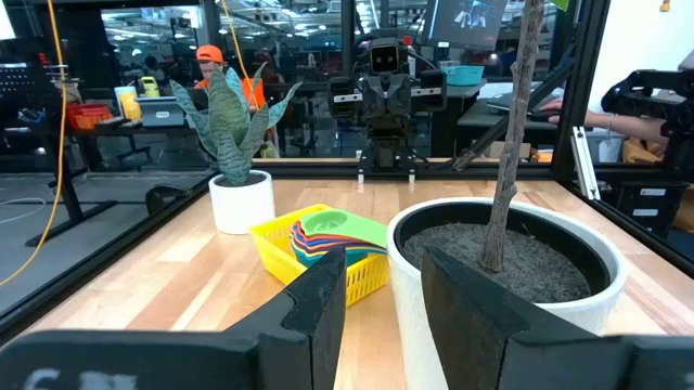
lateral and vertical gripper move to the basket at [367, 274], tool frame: Right by 7 mm and down by 144 mm.
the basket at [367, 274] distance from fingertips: 263 mm.
